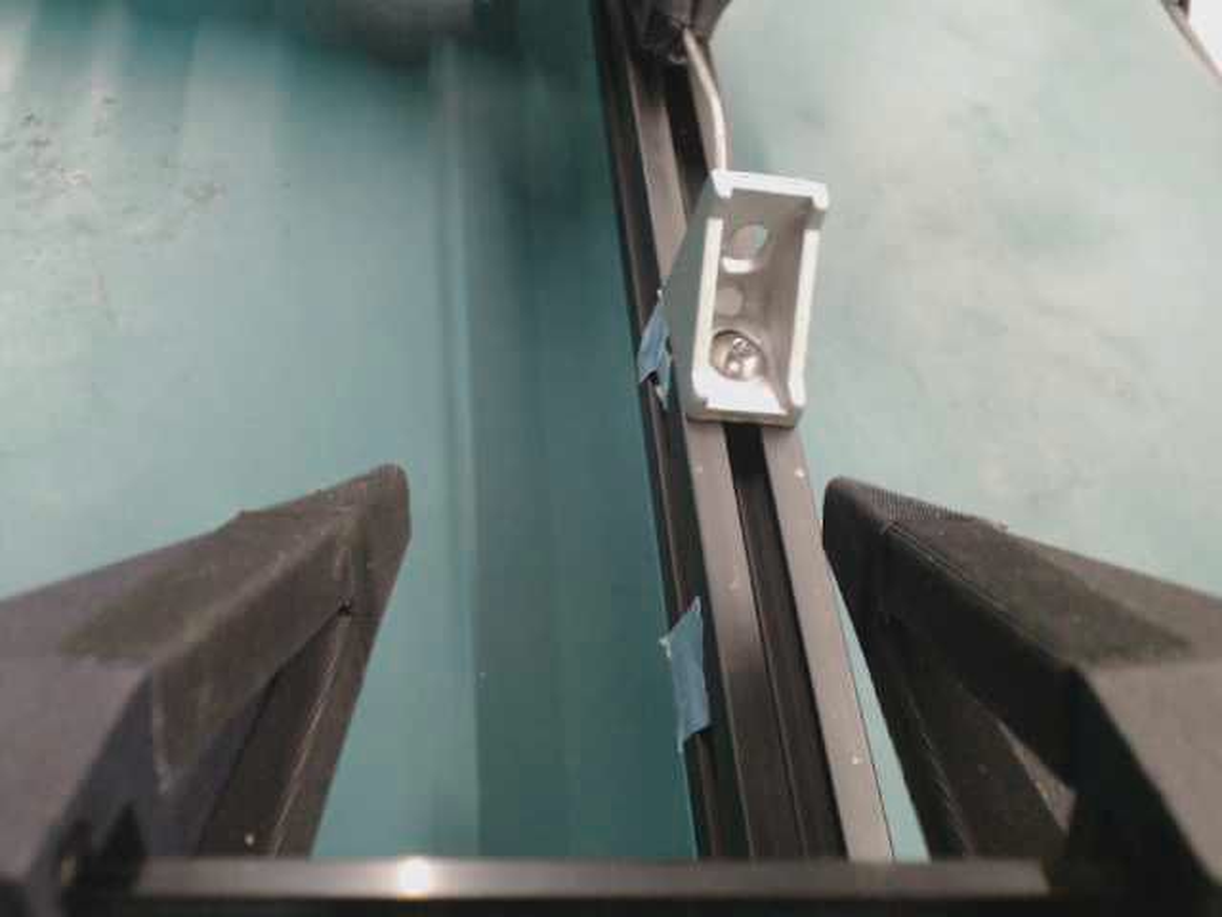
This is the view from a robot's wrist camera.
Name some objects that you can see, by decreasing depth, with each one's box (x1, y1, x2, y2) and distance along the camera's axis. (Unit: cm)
blue tape piece: [638, 306, 672, 405]; 20.6 cm
silver metal corner bracket: [659, 170, 829, 426]; 20.0 cm
blue tape piece: [661, 598, 710, 751]; 17.8 cm
black aluminum extrusion rail: [594, 0, 890, 860]; 15.7 cm

